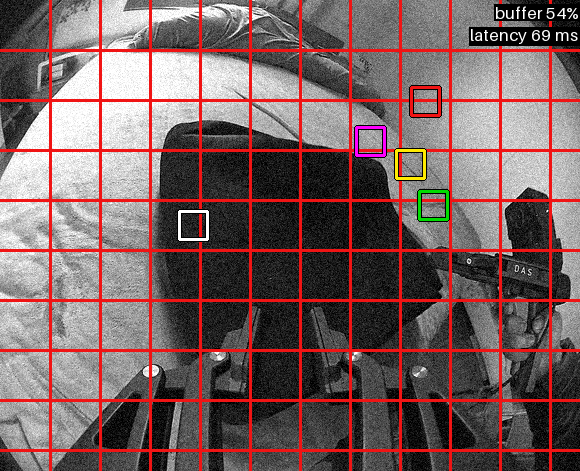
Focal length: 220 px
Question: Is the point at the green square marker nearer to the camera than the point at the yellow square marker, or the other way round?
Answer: The point at the green square marker

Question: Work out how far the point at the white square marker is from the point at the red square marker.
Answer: Roughly 217.1 cm

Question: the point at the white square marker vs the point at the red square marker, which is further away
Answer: The point at the red square marker

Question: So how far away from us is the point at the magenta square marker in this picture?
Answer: Roughly 62.6 cm

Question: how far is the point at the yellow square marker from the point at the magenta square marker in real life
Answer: Roughly 27.0 cm

